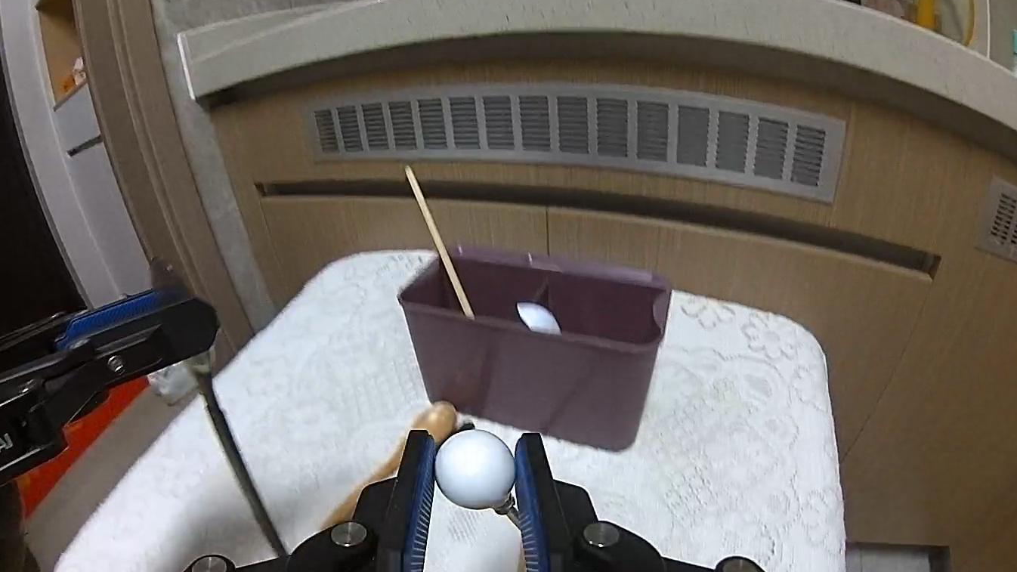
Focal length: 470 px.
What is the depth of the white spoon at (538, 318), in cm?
32.9
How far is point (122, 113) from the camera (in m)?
0.464
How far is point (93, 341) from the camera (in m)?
0.098
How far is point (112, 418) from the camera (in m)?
1.156
